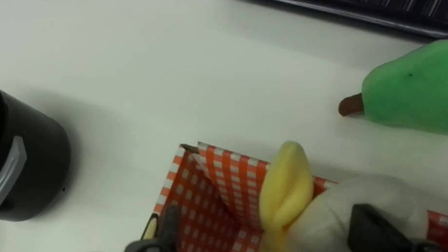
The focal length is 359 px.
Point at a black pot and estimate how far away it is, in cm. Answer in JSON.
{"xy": [41, 159], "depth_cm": 30.2}
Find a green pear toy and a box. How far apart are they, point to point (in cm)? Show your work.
Green pear toy: at (439, 86), depth ~ 23.4 cm
Box: at (195, 213), depth ~ 24.7 cm
Gap in the image plane ~ 18.0 cm
Depth gap = 24.7 - 23.4 = 1.3 cm
Total distance = sqrt(gap in the image plane**2 + depth gap**2) = sqrt(18.0**2 + 1.3**2) = 18.0 cm
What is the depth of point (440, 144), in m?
0.272
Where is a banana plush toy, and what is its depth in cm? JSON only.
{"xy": [286, 193], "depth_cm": 18.1}
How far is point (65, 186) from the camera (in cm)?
36.3
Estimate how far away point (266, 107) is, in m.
0.321
